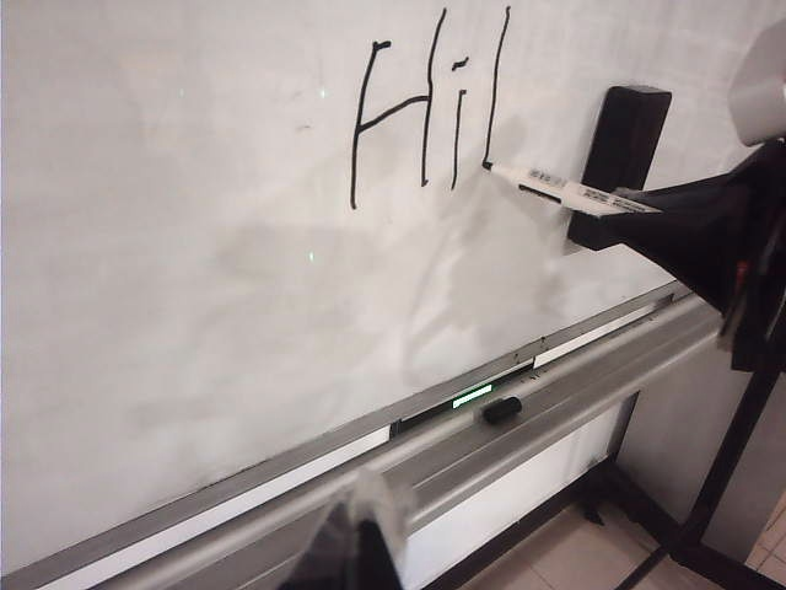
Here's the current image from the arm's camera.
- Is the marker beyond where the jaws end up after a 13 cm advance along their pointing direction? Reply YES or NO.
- YES
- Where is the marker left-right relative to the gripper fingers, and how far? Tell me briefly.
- 11.0 cm right or so.
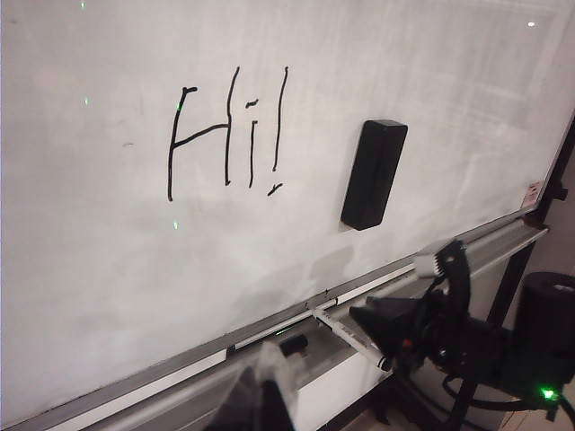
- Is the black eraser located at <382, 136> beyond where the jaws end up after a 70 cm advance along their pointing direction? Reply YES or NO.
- NO
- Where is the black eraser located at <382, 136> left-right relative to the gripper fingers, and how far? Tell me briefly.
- 9.8 cm right or so.
